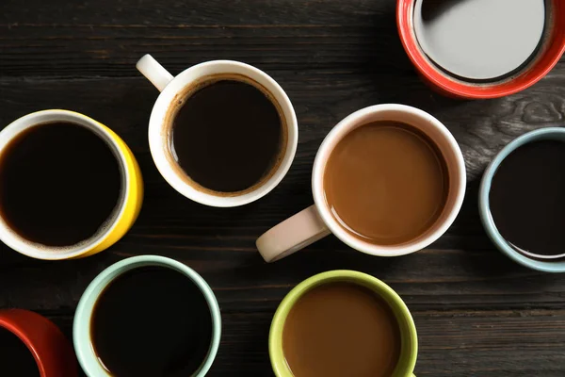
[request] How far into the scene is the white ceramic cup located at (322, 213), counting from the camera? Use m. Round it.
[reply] ~0.47 m
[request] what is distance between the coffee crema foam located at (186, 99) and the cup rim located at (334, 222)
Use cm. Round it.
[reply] ~12 cm
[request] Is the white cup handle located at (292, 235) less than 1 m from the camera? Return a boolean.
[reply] true
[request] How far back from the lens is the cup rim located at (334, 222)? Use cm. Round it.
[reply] ~47 cm
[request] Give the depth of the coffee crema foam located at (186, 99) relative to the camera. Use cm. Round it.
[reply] ~51 cm
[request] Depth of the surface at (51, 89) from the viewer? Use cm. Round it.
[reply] ~52 cm
